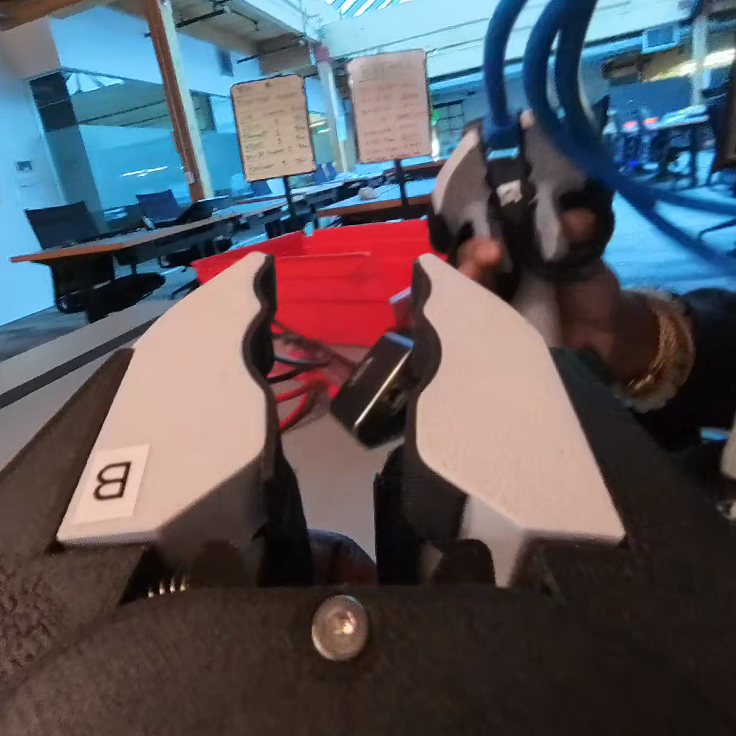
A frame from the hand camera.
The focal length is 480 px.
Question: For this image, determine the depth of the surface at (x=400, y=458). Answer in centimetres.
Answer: 28.6 cm

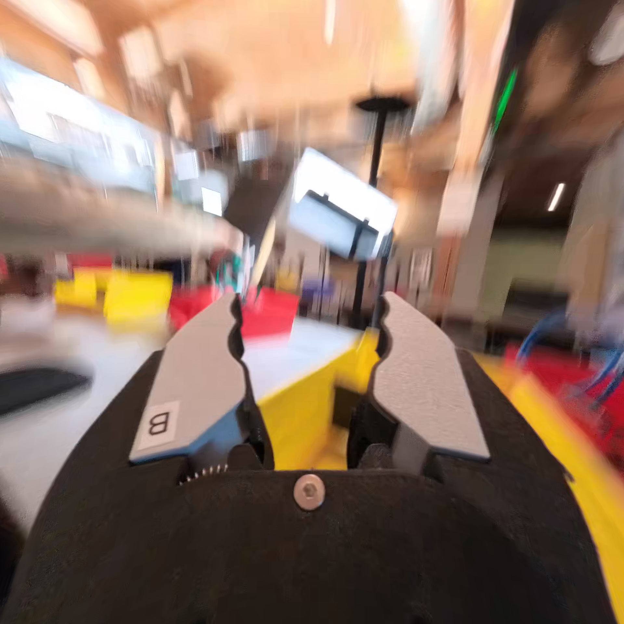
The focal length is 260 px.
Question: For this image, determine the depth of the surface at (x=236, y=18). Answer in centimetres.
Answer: 280.8 cm

